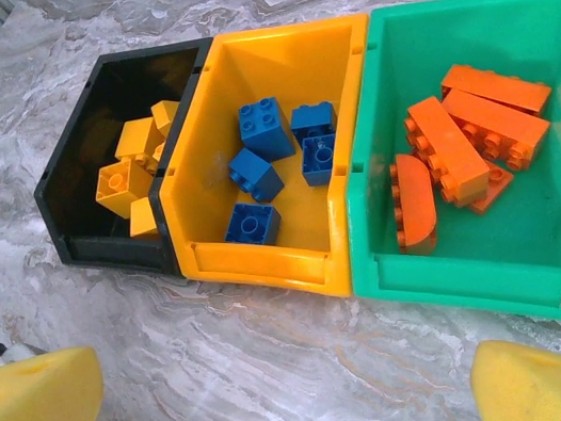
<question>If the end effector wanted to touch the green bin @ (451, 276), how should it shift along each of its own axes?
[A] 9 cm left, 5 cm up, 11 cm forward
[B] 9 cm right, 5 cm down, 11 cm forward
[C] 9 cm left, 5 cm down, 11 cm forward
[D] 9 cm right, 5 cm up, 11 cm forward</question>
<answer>[B] 9 cm right, 5 cm down, 11 cm forward</answer>
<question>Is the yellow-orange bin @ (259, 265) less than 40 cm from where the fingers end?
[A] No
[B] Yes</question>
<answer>[B] Yes</answer>
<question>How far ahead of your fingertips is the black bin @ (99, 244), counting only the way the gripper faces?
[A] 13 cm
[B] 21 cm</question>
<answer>[B] 21 cm</answer>
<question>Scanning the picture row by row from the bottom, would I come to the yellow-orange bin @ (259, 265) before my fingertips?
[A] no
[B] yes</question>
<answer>[A] no</answer>
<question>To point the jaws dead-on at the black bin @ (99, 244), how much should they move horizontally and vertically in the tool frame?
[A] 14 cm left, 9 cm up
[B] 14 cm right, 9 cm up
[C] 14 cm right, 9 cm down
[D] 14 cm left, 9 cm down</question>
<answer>[D] 14 cm left, 9 cm down</answer>
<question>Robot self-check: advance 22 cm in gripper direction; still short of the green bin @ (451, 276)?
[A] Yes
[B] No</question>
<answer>[B] No</answer>
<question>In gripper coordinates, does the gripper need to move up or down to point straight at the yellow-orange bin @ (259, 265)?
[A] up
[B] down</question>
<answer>[B] down</answer>
